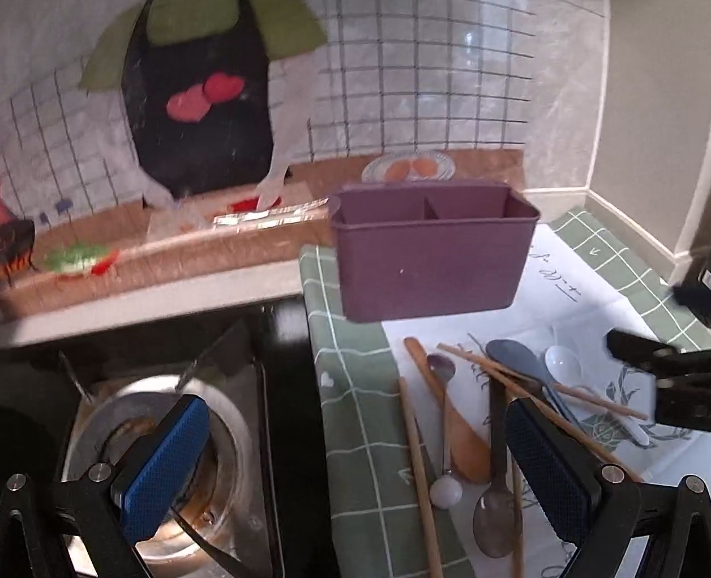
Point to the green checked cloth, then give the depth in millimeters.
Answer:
[355,421], 232 millimeters

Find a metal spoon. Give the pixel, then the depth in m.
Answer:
(495,511), 0.176 m

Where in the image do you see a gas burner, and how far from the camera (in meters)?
[225, 468], 0.215 meters

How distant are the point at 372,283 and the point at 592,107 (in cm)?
43.0

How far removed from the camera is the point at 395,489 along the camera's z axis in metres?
0.197

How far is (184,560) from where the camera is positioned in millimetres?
155

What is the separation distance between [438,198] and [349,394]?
20.8cm

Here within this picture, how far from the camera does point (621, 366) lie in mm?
262

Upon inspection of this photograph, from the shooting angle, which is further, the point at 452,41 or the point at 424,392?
the point at 452,41

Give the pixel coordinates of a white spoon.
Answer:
(562, 364)

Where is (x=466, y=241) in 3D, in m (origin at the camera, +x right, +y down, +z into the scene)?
(0.092, -0.040, 0.278)

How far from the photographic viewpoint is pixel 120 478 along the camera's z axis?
59 millimetres

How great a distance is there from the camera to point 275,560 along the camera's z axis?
161mm

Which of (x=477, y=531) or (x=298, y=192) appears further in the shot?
(x=298, y=192)

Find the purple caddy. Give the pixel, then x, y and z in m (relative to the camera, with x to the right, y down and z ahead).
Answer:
(431, 251), at (0.063, -0.031, 0.281)

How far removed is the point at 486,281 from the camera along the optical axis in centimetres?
30.9

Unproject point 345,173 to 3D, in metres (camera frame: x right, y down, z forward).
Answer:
(-0.012, -0.133, 0.385)

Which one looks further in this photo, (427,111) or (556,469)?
(427,111)

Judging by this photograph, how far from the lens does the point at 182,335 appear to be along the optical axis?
0.326m

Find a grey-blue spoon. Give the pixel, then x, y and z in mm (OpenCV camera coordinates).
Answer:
(516, 358), at (139, 60, 274)

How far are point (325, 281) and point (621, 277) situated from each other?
0.375 metres

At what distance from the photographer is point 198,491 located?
18.5cm

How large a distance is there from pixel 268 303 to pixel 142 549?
0.872 ft
